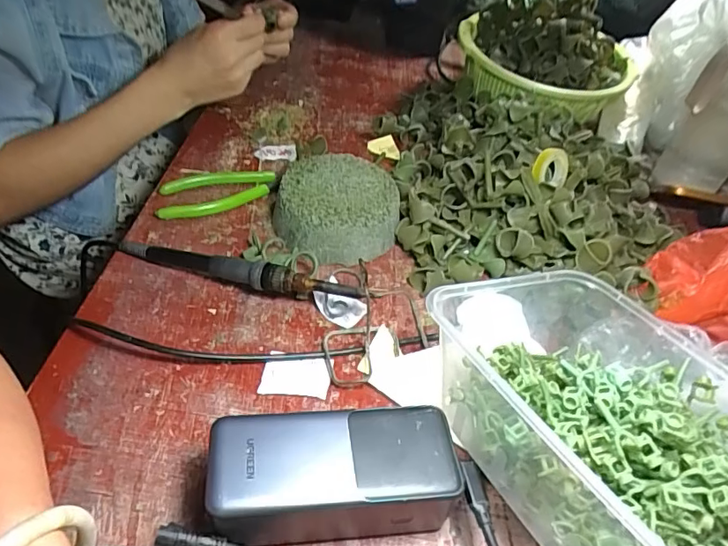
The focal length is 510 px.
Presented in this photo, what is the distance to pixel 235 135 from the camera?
54.4cm

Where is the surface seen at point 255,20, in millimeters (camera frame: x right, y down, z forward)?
(-101, -233, 473)

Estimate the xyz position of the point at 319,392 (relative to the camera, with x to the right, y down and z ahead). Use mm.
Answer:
(-30, 81, 347)

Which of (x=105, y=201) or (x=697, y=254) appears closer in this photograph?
(x=697, y=254)

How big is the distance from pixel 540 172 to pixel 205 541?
0.385 m

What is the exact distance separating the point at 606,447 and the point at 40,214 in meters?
0.612

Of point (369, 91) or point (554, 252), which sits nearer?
point (554, 252)

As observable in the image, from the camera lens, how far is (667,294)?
0.404 metres

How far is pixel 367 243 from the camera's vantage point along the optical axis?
42.7 centimetres

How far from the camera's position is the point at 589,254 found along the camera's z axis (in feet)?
1.325

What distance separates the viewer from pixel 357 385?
35.2cm

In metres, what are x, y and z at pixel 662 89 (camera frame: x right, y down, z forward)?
(0.339, -0.209, 0.605)

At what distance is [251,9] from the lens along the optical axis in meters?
0.468

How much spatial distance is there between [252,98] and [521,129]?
308 millimetres

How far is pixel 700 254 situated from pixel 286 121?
41.9 cm

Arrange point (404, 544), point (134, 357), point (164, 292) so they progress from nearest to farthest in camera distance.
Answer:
point (404, 544) < point (134, 357) < point (164, 292)

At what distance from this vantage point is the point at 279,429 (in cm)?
27.0

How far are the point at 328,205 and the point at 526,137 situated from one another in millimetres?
204

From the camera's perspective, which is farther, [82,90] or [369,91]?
[369,91]

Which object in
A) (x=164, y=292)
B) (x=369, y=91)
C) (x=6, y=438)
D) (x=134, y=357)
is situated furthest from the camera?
(x=369, y=91)

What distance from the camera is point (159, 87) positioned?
462mm

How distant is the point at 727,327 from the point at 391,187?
0.886 ft

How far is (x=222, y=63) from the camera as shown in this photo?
1.479 feet
